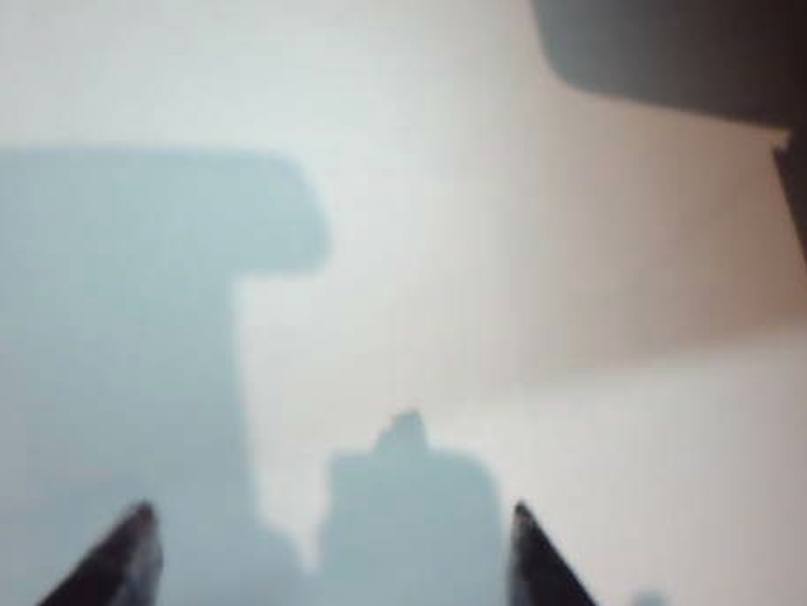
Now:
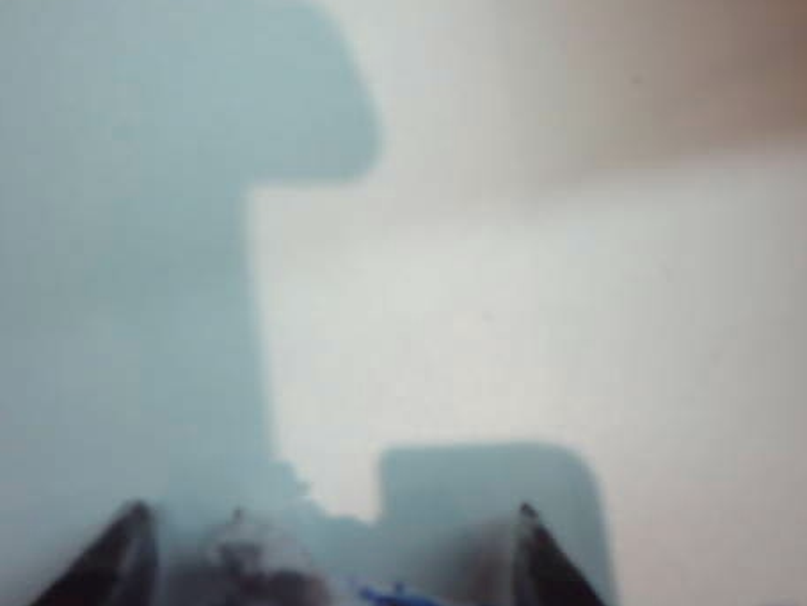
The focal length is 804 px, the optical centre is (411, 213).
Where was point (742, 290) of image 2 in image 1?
[692, 460]
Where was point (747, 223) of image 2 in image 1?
[693, 407]
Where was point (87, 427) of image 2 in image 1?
[200, 572]
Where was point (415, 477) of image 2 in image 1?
out of view
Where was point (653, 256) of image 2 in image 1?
[623, 434]
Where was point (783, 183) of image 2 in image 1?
[719, 376]
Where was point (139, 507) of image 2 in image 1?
on the gripper
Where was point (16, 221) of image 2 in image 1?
[153, 413]
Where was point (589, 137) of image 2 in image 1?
[571, 342]
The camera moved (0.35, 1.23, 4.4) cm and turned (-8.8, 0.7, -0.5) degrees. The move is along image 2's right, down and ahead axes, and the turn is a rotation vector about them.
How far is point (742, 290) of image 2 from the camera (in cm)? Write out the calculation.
Match in image 1: (692, 460)
Lens distortion: small
With the camera's turn undone = (692, 460) rotated by (8.8, -0.7, 0.5) degrees = (670, 332)
Disparity in x = 670 - 742 = -72 px
Pixels from centre = 670 - 411 = 259 px
Depth = (focal length * move right - pixels from centre * move ahead) / disparity = (804 * 0.35 - 259 * 4.4) / (-72) = (281.4 - 1139.6) / (-72) = -858.2 / (-72) = 11.9 cm
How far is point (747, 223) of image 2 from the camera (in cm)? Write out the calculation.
Match in image 1: (693, 407)
Lens distortion: small
With the camera's turn undone = (693, 407) rotated by (8.8, -0.7, 0.5) degrees = (674, 282)
Disparity in x = 674 - 747 = -73 px
Pixels from centre = 674 - 411 = 263 px
Depth = (focal length * move right - pixels from centre * move ahead) / disparity = (804 * 0.35 - 263 * 4.4) / (-73) = (281.4 - 1157.2) / (-73) = -875.8 / (-73) = 12.0 cm
